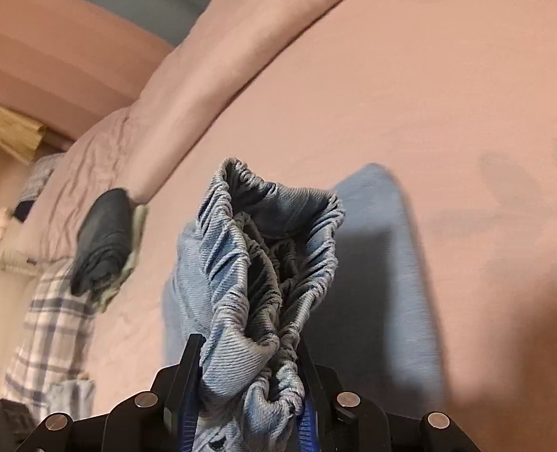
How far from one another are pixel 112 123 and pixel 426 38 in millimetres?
1334

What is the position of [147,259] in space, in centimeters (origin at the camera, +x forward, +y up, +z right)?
(57.1, -6.4, -25.9)

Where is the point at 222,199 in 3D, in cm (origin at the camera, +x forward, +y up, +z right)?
(10.6, 0.9, -1.9)

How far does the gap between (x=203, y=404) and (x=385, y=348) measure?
0.108 metres

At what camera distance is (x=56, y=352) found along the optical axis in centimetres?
59.6

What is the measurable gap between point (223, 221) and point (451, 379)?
0.136 m

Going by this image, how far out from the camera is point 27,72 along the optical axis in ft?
3.471

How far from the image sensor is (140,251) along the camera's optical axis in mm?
640

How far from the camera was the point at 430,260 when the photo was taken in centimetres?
16.7

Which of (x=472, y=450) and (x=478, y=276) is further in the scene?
(x=478, y=276)

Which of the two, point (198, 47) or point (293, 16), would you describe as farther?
point (198, 47)

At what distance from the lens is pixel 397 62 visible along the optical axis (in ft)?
0.868

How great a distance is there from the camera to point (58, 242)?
828mm

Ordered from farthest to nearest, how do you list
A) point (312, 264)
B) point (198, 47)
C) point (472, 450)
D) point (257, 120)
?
1. point (198, 47)
2. point (257, 120)
3. point (312, 264)
4. point (472, 450)

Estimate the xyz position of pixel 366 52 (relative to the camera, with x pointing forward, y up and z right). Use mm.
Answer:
(311, 205, 107)

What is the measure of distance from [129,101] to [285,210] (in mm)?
1615

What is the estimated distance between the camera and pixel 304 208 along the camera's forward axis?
0.128 meters

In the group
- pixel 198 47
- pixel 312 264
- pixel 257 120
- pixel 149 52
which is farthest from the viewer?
pixel 149 52

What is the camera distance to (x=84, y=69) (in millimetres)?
1186

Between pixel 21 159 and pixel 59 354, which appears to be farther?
pixel 21 159

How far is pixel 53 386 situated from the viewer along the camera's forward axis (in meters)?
0.509

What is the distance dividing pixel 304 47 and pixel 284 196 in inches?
17.21

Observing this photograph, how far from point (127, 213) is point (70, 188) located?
1.765 feet
